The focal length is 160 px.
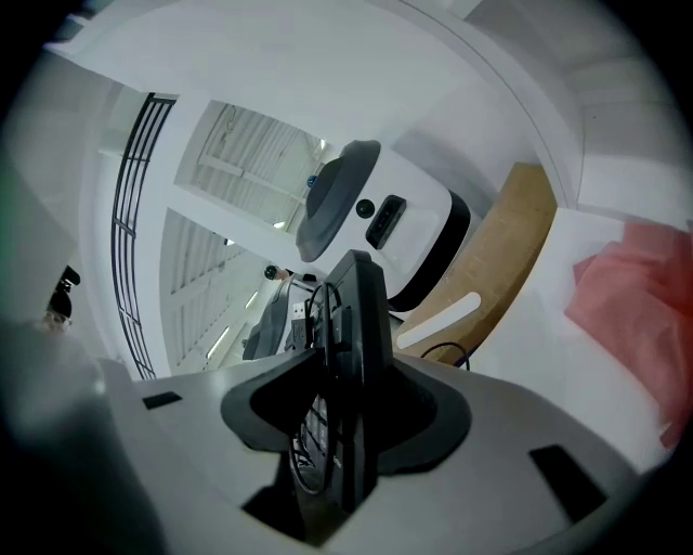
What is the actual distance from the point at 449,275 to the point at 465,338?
15.4cm

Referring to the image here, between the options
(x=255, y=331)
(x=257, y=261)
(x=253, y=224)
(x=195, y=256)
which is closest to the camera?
(x=255, y=331)

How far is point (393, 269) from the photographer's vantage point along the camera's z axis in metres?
0.497

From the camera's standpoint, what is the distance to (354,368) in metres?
0.079

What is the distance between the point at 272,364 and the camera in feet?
0.243

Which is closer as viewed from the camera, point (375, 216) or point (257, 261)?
point (375, 216)

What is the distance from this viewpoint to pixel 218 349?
278.9cm

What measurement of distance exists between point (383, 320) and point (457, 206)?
23.17 inches

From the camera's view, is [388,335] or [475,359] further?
[475,359]

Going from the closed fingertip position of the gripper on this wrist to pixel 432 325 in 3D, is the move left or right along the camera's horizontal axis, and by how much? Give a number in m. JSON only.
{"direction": "right", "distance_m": 0.202}

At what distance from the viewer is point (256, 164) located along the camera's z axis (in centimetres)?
219.1

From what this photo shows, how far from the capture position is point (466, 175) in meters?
0.482

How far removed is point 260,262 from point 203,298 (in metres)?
1.414

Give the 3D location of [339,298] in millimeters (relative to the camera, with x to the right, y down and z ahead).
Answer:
(-5, 16, 101)

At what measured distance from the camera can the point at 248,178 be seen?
2.169 metres

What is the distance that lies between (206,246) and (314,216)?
254.7 centimetres

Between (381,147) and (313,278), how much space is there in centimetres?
88.5

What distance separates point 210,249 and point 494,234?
3.092 m

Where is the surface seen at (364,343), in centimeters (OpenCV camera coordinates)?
(0.9, 3.5, 7.8)

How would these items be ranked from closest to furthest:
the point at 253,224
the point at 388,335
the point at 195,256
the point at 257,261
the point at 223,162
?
the point at 388,335 < the point at 253,224 < the point at 223,162 < the point at 195,256 < the point at 257,261

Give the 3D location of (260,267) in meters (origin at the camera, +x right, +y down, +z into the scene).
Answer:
(-1.913, -0.144, 3.369)

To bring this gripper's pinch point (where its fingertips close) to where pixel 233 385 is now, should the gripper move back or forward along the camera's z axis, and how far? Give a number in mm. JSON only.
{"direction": "back", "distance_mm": 53}

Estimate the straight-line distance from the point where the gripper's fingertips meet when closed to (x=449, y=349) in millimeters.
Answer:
292

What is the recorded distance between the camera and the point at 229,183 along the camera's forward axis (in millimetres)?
1866

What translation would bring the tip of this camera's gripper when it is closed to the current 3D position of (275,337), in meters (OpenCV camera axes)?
(-0.243, 0.172, 0.420)

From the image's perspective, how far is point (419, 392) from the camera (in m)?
0.061

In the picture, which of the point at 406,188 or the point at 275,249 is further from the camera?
the point at 275,249
